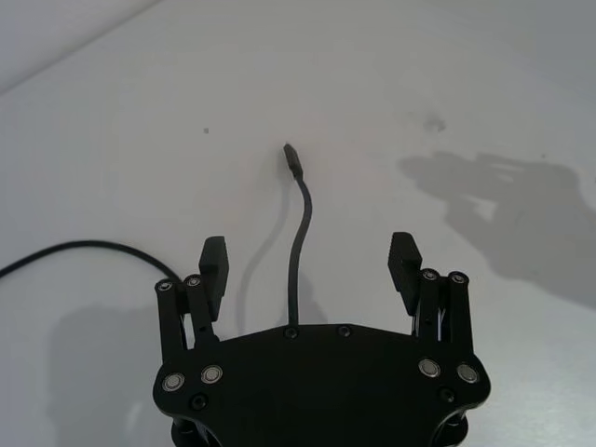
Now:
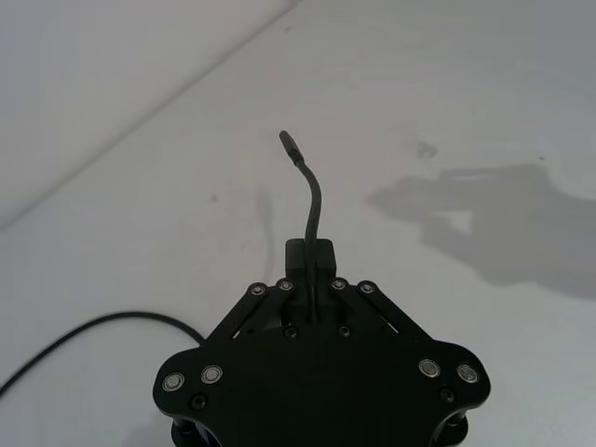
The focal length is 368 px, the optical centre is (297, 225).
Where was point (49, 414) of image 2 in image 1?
[31, 360]
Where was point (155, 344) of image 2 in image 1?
[137, 301]
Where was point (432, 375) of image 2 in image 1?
on the gripper
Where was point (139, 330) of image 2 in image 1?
[121, 286]
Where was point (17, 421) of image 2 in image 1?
out of view
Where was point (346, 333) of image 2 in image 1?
on the gripper
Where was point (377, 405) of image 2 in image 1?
on the gripper
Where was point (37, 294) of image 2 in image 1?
[14, 239]
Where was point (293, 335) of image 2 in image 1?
on the gripper
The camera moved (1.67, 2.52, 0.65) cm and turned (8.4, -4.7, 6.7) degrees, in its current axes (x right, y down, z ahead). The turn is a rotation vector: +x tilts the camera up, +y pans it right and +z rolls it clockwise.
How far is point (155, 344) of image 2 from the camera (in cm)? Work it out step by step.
Same point in image 1: (137, 301)
Lens distortion: small
Corrected for the turn = (137, 301) rotated by (-8.4, 4.7, -6.7) degrees = (179, 373)
Parallax in y = 373 − 344 = 29 px
Pixels from centre = 373 − 225 = 148 px
Depth = (focal length × move down − pixels from centre × move ahead) ÷ parallax = (368 × 2.52 − 148 × 0.65) ÷ 29 = (927.36 − 96.2) ÷ 29 = 831.16 ÷ 29 = 28.7 cm
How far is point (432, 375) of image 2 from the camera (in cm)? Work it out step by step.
Same point in image 1: it moves with the camera, so can't triangulate
Depth ≈ 10.2 cm
